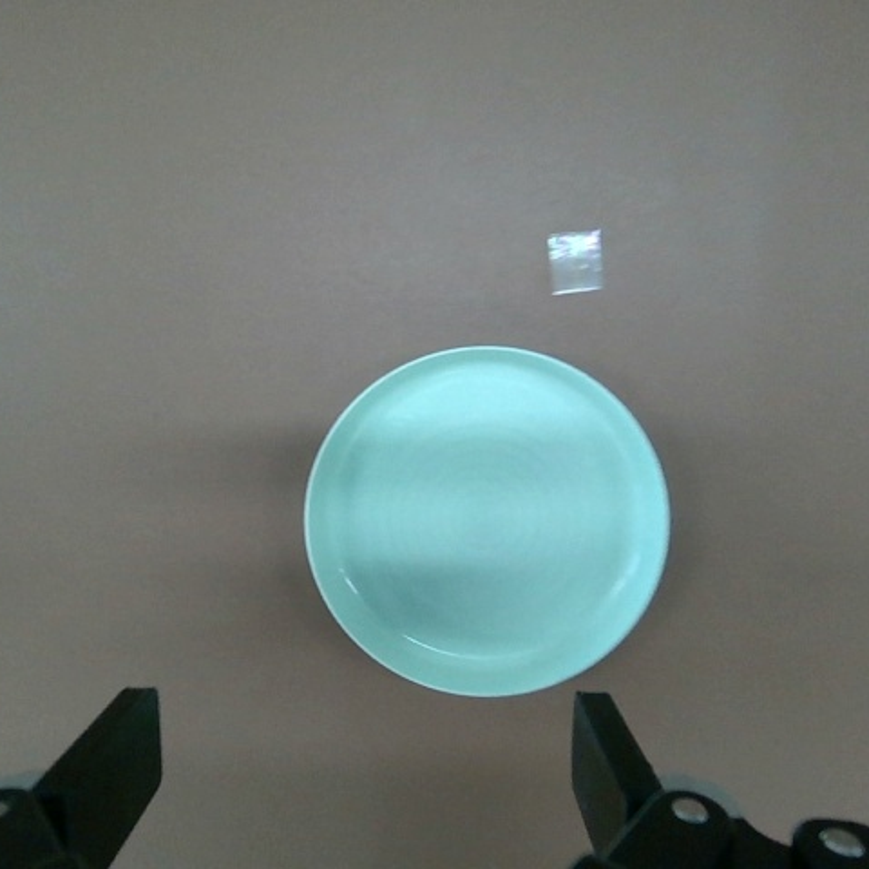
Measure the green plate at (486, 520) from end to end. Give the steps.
Actual size ≈ 18.5 cm
Endpoints: (305, 522), (668, 522)
Size in the image = 668 - 305 = 363 px
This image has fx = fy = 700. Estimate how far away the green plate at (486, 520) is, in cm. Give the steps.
Distance = focal length · actual size / size in the image = 700 · 18.5 / 363 = 35.7 cm
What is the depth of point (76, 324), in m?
0.373
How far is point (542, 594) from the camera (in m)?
0.373
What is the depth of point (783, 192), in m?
0.340
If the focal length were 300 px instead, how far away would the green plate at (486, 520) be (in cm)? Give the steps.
Distance = focal length · actual size / size in the image = 300 · 18.5 / 363 = 15.3 cm
